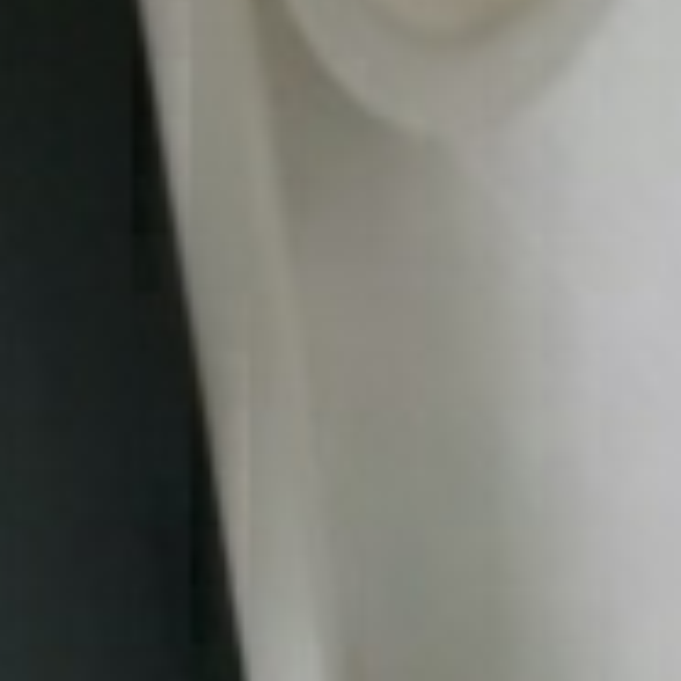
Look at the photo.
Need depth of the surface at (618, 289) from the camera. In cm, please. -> 12.2
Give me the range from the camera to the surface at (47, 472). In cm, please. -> 12.4
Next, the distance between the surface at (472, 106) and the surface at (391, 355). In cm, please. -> 3.3
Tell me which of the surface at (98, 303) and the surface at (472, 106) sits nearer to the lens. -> surface at (472, 106)
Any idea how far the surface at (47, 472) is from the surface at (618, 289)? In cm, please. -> 6.2
